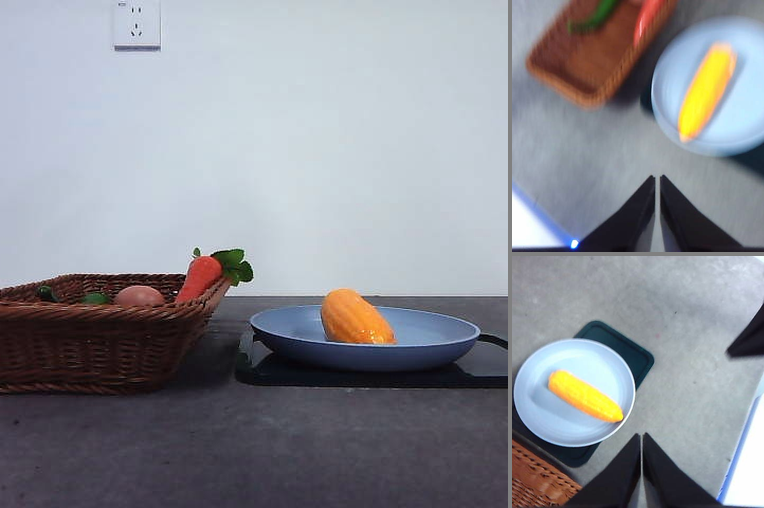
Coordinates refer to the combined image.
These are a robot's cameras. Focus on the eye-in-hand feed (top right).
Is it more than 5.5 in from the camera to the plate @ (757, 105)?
Yes.
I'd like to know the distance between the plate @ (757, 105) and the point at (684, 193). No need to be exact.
6 in.
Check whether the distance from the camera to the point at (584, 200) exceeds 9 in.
Yes.
